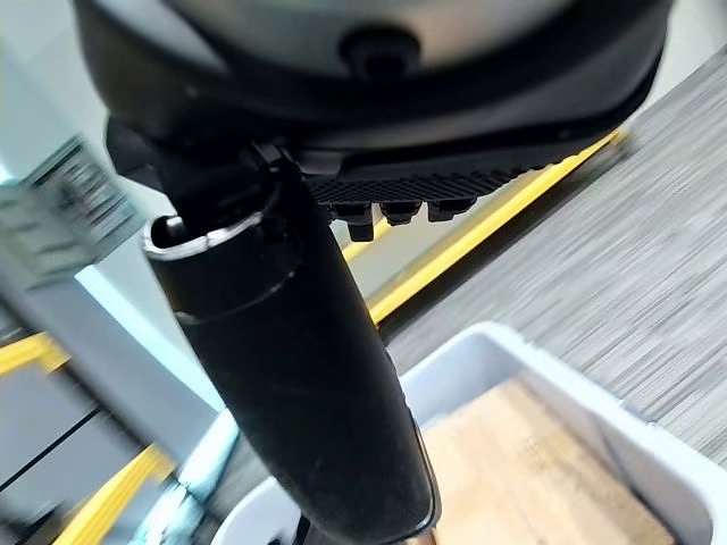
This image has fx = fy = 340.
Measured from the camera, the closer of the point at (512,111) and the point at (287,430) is the point at (512,111).
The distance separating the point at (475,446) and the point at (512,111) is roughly 49.3 centimetres.
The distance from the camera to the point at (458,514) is 40.4 centimetres.
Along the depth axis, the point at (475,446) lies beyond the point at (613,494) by 13.3 centimetres.
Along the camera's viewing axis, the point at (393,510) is 8.9 centimetres out.
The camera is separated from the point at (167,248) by 6.0 centimetres.
